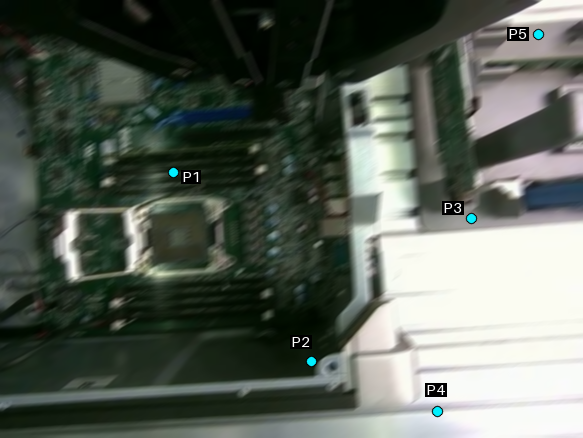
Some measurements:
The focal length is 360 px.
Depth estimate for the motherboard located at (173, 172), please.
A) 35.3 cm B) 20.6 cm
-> A)
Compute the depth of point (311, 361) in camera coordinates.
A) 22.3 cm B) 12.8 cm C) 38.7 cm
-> A)
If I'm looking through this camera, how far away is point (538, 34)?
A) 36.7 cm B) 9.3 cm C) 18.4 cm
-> A)
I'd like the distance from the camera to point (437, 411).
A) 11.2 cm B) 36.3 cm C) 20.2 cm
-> B)
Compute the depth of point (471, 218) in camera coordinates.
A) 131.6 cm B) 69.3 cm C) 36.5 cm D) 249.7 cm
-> C)
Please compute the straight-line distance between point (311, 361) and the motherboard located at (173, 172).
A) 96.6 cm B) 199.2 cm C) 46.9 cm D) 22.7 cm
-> D)
